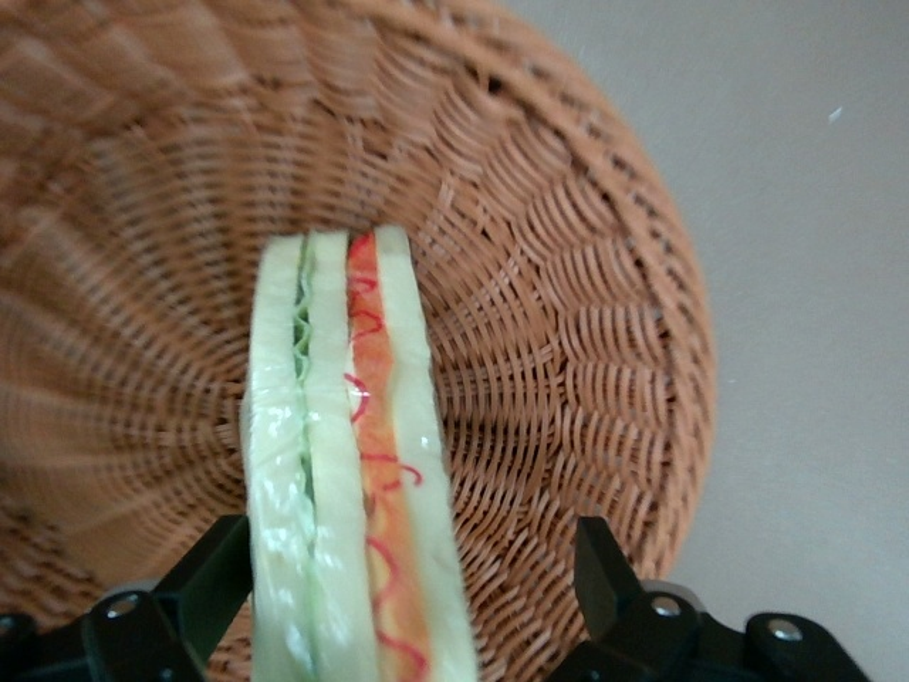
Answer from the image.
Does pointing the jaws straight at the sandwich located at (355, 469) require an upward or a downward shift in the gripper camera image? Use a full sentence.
To be aimed dead at the sandwich located at (355, 469), I should move in my camera view up.
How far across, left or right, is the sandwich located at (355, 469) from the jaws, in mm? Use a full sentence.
Seen from the wrist camera, the sandwich located at (355, 469) is offset from the fingertips by 14 millimetres left.
